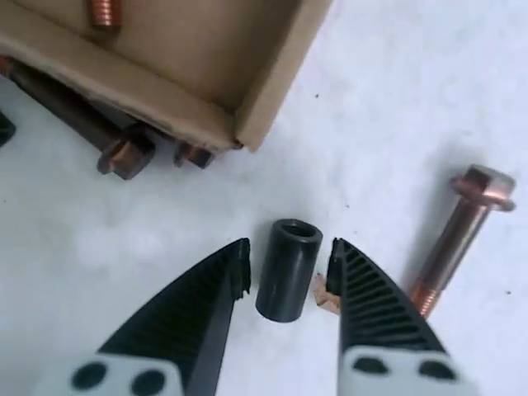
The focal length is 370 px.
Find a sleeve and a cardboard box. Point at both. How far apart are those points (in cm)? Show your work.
Sleeve: at (286, 276), depth: about 13.7 cm
Cardboard box: at (272, 91), depth: about 9.6 cm
Difference in the image plane: about 5.7 cm
Depth difference = 13.7 - 9.6 = 4.1 cm
Total distance = sqrt(difference in the image plane^2 + depth difference^2) = sqrt(5.7^2 + 4.1^2) = 7.0 cm
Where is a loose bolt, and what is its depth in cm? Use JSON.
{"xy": [458, 239], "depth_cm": 14.0}
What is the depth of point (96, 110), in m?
0.132
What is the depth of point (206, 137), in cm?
10.0
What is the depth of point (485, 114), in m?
0.139
